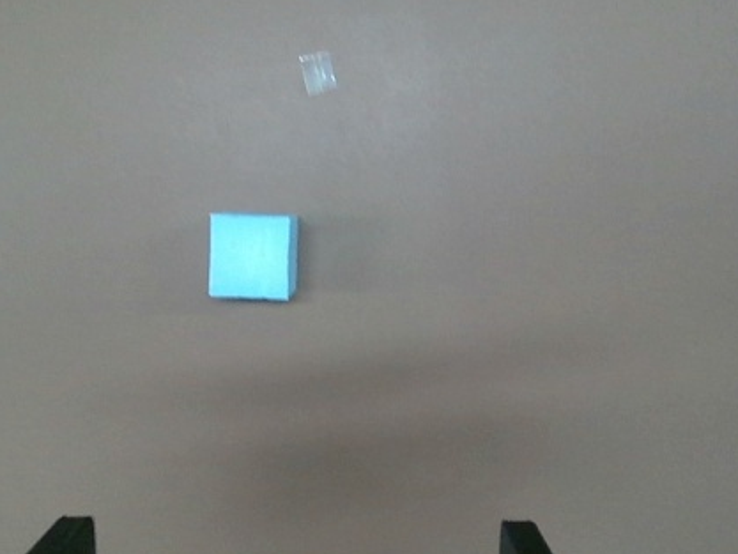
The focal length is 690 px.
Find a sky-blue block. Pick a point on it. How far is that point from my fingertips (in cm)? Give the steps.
Where the fingertips would meet: pixel (300, 534), depth: about 16.4 cm
Sky-blue block: pixel (253, 248), depth: about 51.1 cm
Ahead = object depth - fingertip depth = 51.1 - 16.4 = 34.7 cm
Right of the fingertips: about -5.6 cm
Down from the fingertips: about -8.2 cm
Total distance = sqrt(ahead^2 + right^2 + down^2) = sqrt(34.7^2 + (-5.6)^2 + (-8.2)^2) = 36.1 cm
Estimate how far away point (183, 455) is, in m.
0.586
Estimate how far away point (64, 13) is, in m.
0.542
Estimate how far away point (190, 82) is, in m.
0.546
